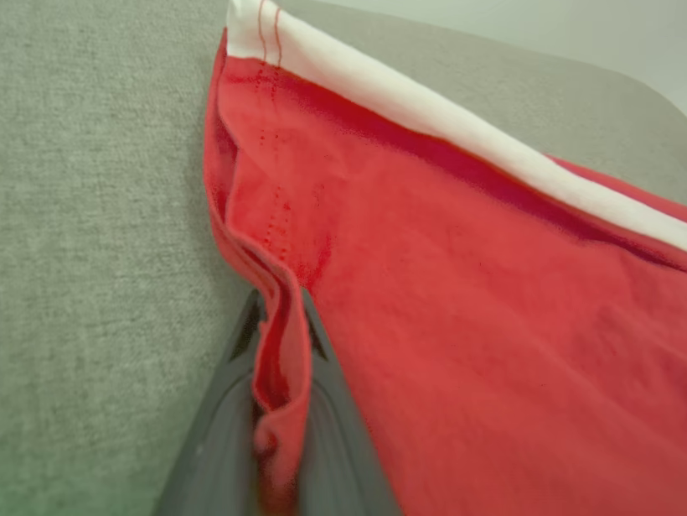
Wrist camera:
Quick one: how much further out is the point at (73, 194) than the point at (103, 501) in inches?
approximately 0.9in
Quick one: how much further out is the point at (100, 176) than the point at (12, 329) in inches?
approximately 0.9in
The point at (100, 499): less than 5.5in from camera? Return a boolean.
true
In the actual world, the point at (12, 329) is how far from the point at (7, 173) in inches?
approximately 1.5in
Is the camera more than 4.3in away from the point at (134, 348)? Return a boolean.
false
